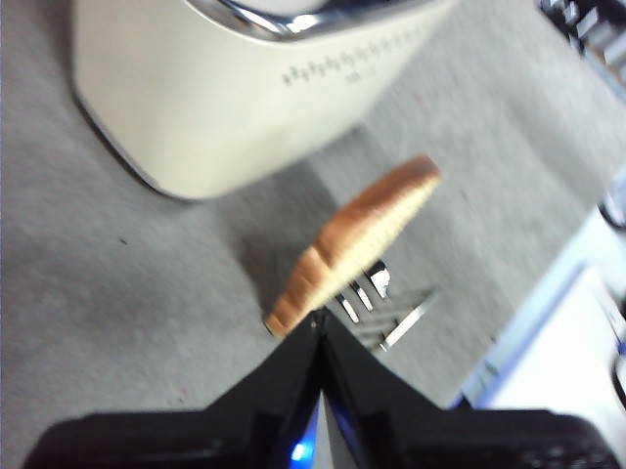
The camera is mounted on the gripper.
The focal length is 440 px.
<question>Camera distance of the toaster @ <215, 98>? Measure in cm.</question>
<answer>23.2cm.</answer>
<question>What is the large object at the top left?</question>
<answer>A cream-coloured toaster</answer>
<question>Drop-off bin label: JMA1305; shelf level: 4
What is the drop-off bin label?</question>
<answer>The drop-off bin label is JMA1305.</answer>
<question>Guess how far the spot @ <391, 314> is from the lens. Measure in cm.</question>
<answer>38.0cm.</answer>
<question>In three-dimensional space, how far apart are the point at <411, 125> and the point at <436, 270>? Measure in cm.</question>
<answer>17.6cm.</answer>
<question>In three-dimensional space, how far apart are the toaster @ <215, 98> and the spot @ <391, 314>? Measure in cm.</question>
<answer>23.4cm.</answer>
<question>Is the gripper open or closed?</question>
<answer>Closed, or nearly so</answer>
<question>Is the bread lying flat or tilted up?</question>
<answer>Tilted up</answer>
